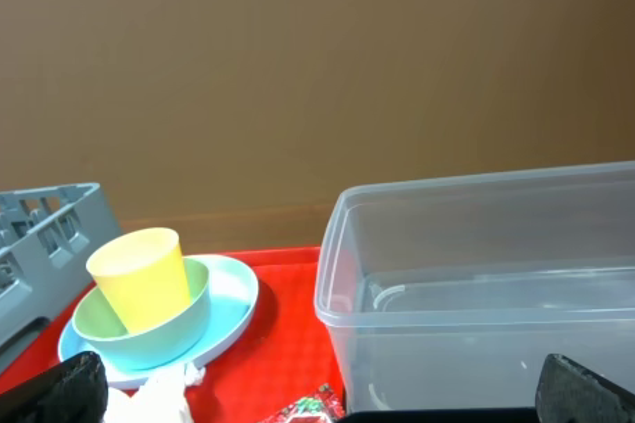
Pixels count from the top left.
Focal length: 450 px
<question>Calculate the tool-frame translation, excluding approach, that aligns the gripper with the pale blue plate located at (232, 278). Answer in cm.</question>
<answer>Left by 9.1 centimeters, down by 17.6 centimeters</answer>
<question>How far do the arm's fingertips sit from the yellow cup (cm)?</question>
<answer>29.2 centimeters</answer>
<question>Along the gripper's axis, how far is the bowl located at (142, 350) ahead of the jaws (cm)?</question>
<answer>19.8 centimeters</answer>
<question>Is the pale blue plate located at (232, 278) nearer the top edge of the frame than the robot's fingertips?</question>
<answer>Yes</answer>
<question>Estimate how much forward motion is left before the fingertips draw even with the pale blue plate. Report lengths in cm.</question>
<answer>30.6 centimeters</answer>
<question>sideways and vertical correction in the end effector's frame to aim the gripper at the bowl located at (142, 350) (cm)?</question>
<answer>Left by 14.0 centimeters, down by 17.2 centimeters</answer>
